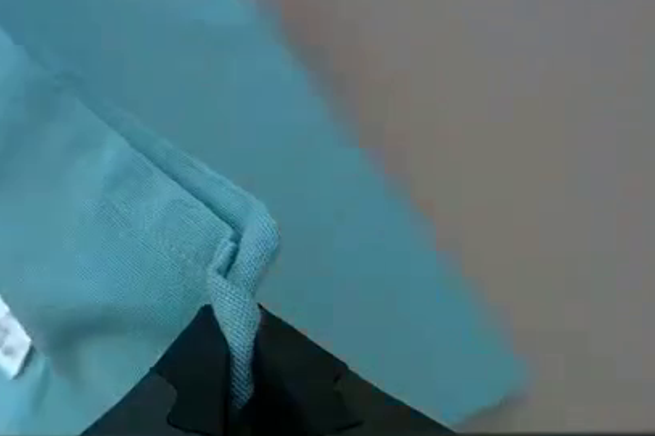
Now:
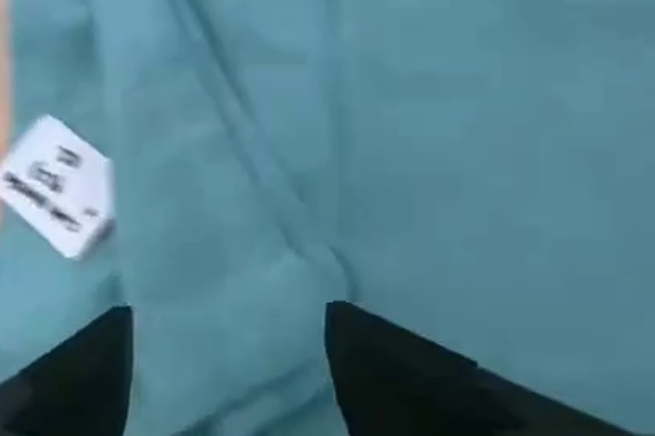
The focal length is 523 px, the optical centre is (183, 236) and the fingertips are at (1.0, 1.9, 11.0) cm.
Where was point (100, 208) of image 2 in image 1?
[27, 339]
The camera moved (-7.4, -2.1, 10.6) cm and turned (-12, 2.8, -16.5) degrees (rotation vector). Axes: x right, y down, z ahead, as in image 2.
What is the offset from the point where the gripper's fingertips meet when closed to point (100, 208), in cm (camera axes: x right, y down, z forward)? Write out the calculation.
Same point in image 1: (27, 339)
Lens distortion: small
Without the rotation = (27, 339) rotated by (12, -2.8, 16.5) degrees = (-7, 178)
Shift in x = -7 - 100 = -107 px
Pixels from centre = -7 - 183 = -190 px
Depth = (focal length · move right - pixels from centre · move ahead) / shift = (523 · (-7.4) - (-190) · 10.6) / (-107) = (-3870.2 - (-2014)) / (-107) = -1856.2 / (-107) = 17.3 cm
Right of the camera = (x - centre x) · depth / focal length = (100 - 183) · 17.3 / 523 = -2.7 cm
Down from the camera = (y - centre y) · depth / focal length = (208 - 236) · 17.3 / 523 = -0.9 cm
Offset = (right, down, depth) - fingertips = (-2.7, -0.9, 17.3) - (1.0, 1.9, 11.0) = (-3.7, -2.8, 6.3) cm
Between the fingers? no
